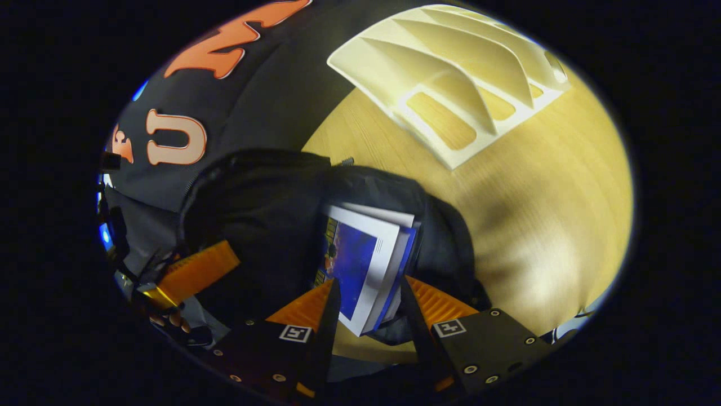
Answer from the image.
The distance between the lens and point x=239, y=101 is 13.1 in.
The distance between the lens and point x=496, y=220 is 6.2 in.
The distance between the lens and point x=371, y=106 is 14.7 in.
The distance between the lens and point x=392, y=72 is 9.2 in.
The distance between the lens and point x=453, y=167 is 8.2 in.
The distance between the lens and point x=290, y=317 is 3.1 in.
